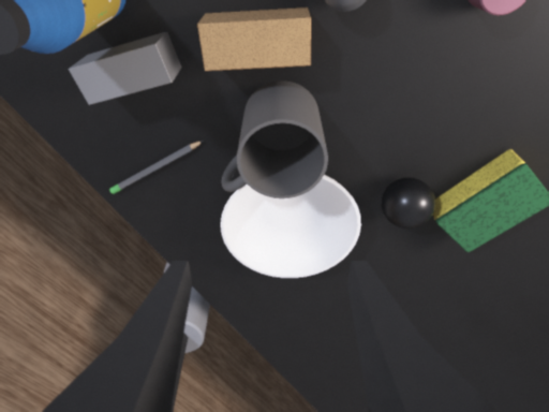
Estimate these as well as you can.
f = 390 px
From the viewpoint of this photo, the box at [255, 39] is 32 cm away.
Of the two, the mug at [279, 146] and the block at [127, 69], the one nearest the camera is the block.
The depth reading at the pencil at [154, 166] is 43 cm.
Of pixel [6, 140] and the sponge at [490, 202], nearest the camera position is the sponge at [490, 202].
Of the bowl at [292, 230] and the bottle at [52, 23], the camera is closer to the bottle.
